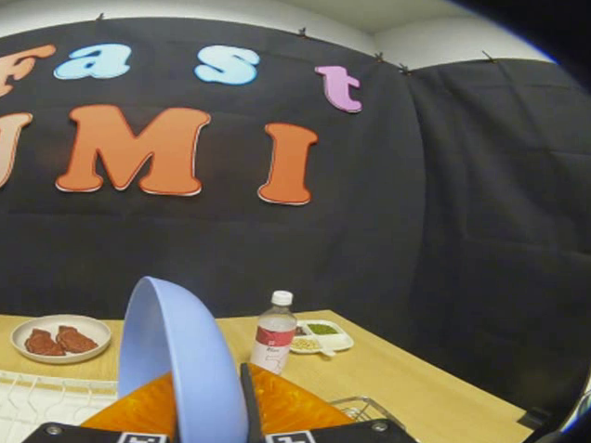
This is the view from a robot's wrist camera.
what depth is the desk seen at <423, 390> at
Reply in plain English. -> 427 millimeters.
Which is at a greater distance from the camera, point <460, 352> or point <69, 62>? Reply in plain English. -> I'd go with point <460, 352>.
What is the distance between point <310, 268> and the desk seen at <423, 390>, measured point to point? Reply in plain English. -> Around 476 millimeters.
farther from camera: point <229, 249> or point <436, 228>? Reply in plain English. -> The more distant is point <436, 228>.
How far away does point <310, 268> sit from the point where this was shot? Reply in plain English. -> About 819 millimeters from the camera.
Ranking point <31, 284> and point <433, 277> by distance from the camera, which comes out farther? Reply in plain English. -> Point <433, 277> is more distant.
